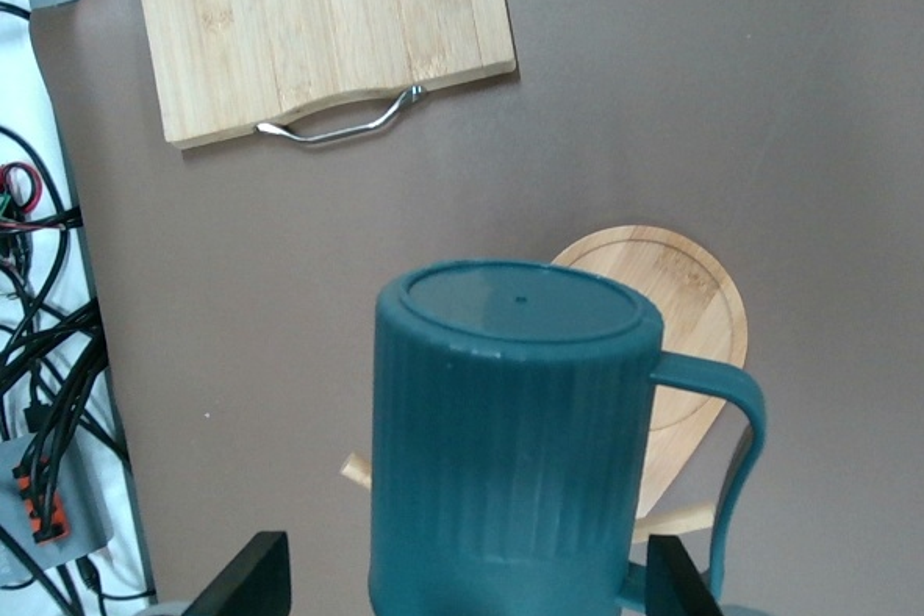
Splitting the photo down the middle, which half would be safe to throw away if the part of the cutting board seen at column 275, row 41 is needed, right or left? right
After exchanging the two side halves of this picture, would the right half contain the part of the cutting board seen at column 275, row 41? yes
